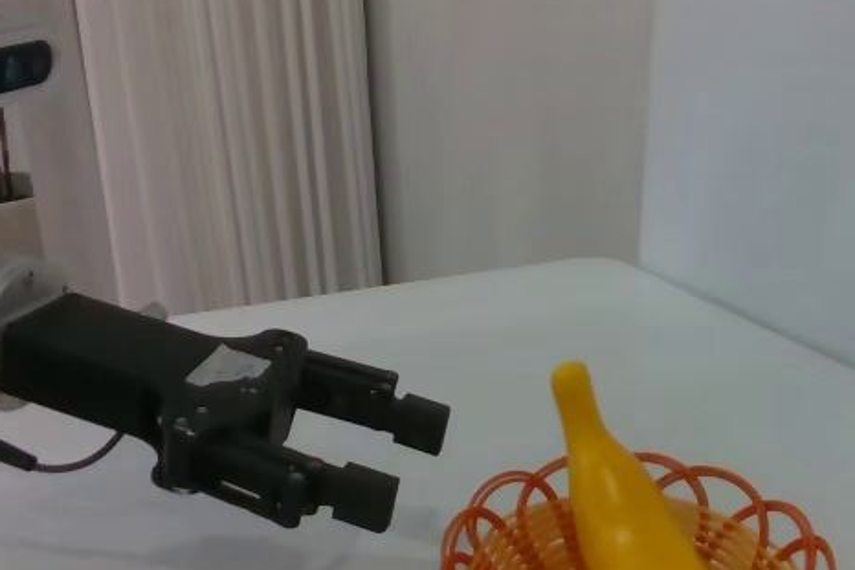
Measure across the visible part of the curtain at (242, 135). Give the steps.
Real size: about 43.7 cm
Opposite edges: (95, 145), (370, 127)
Apparent size = sqrt((370 - 95)^2 + (145 - 127)^2) = 276 px
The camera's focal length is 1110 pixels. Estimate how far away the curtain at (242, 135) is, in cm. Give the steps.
Depth = focal length * real size / apparent size = 1110 * 43.7 / 276 = 175.8 cm
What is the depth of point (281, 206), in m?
1.83
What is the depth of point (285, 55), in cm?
172.5
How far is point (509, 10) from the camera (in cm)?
135.1
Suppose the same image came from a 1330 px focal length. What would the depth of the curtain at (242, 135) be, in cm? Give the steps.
Depth = focal length * real size / apparent size = 1330 * 43.7 / 276 = 210.6 cm
